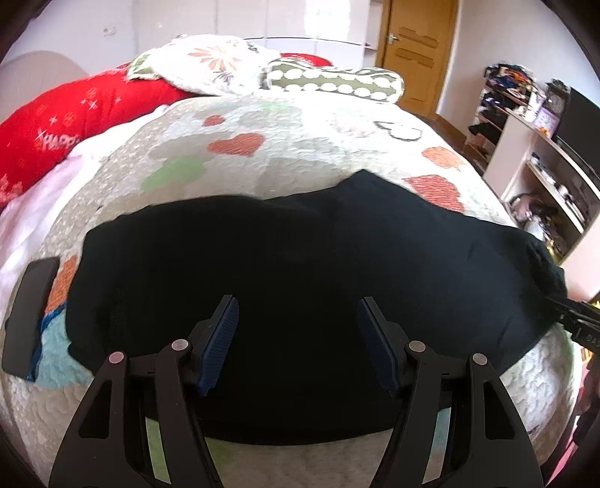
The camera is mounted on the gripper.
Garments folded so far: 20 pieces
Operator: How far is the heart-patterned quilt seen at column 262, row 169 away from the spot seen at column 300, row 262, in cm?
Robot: 16.9 centimeters
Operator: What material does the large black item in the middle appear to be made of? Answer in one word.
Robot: Fabric
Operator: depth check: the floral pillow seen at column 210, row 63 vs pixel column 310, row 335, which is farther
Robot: the floral pillow seen at column 210, row 63
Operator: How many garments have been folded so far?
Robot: So far, 20 pieces have been folded.
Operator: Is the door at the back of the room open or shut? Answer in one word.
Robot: Shut
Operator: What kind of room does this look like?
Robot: A bedroom
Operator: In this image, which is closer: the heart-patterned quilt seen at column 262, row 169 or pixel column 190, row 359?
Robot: pixel column 190, row 359
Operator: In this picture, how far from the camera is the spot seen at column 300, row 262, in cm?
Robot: 15.5 centimeters
